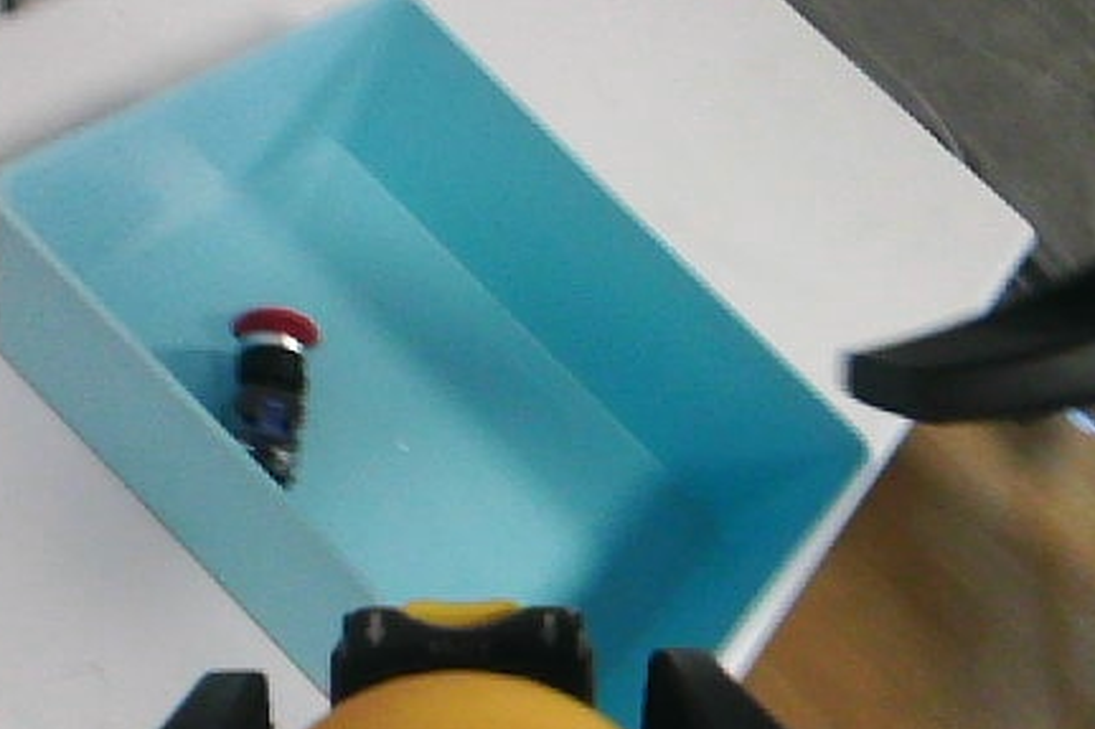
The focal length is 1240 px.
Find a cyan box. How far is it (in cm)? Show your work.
Pixel: (550, 425)
Opposite edges: (204, 563), (591, 177)
Span in the image = √((591 - 204)² + (563 - 177)²) = 547 px
True span ≈ 24.9 cm
Distance = focal length · true span / span in the image = 1240 · 24.9 / 547 = 56.4 cm
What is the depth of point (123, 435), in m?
0.486
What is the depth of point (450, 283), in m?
0.633
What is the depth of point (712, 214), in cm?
74.6
